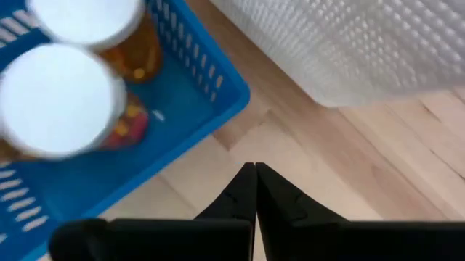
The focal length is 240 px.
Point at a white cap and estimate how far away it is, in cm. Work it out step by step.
Location: (94, 24)
Edges: (40, 25), (138, 25)
Size in pixels = 138 - 40 = 98 px
True size ≈ 4.1 cm
Distance = focal length * true size / size in pixels = 240 * 4.1 / 98 = 10.0 cm
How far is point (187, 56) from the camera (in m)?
0.147
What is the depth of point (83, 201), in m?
0.156
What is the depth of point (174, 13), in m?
0.122
